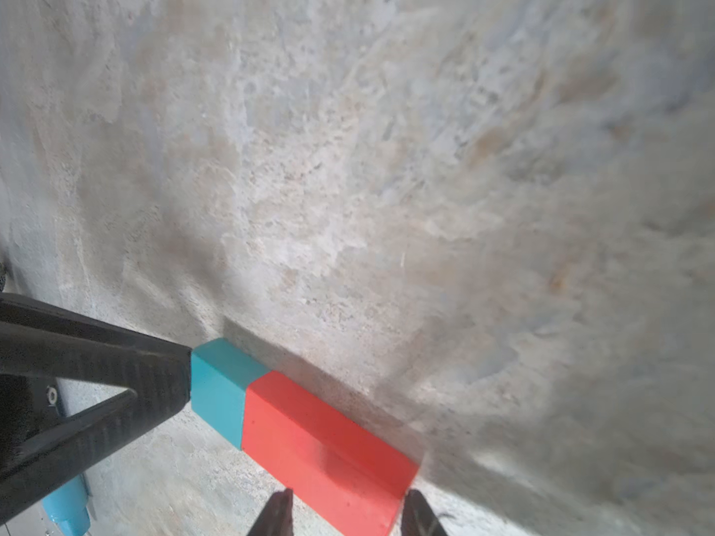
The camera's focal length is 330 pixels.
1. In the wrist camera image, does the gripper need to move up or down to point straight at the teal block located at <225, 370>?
up
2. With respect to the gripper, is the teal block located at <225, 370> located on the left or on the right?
left
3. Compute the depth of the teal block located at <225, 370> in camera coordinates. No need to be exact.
12 cm
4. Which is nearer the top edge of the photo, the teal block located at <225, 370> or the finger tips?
the teal block located at <225, 370>
